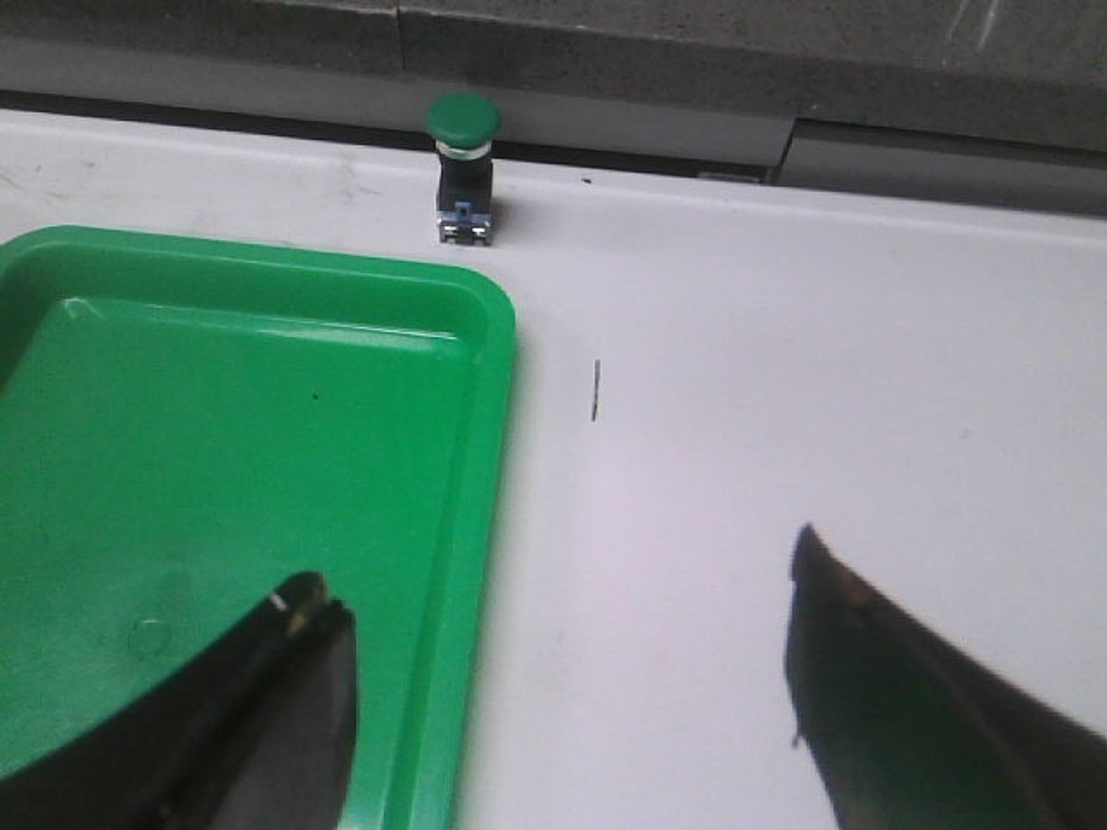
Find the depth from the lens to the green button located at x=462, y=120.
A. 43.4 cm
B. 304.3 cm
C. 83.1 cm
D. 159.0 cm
A
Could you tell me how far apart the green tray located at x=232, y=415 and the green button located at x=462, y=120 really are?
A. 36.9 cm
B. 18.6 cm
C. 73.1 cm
B
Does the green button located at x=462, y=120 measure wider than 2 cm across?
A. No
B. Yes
B
